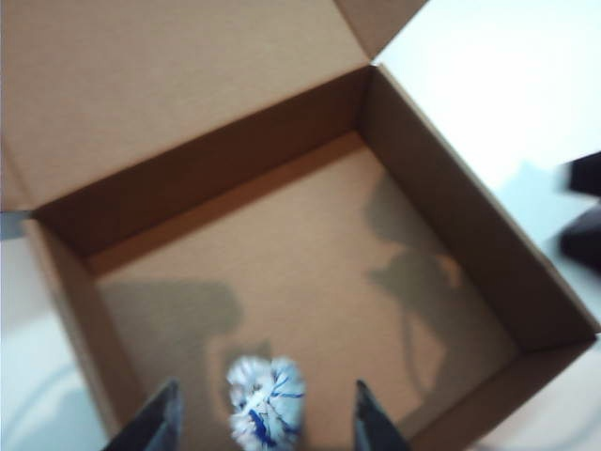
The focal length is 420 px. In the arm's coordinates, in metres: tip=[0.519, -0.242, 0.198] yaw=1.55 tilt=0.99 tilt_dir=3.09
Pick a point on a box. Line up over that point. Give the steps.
Box: pixel (199, 147)
Spot straight below the gripper: (273, 428)
Gap right in the image ≈ -0.048 m
Gap up in the image ≈ 0.134 m
Image right, in the arm's axes = (cos(yaw), sin(yaw)) = (cos(1.55), sin(1.55)) = (0.021, 1.000)
Image up, in the arm's axes = (-sin(yaw), cos(yaw)) = (-1.000, 0.021)
Move = gap right × image right + gap up × image up = -0.048 × (0.021, 1.000) + 0.134 × (-1.000, 0.021) = (-0.135, -0.045) m
Goal = tip + move = (0.519, -0.242) + (-0.135, -0.045) = (0.384, -0.287) m
Distance to move = √((-0.135)² + (-0.045)²) = 0.142 m
Lined up before the move (within 0.02 m)? 0.142 ≥ 0.02, so no
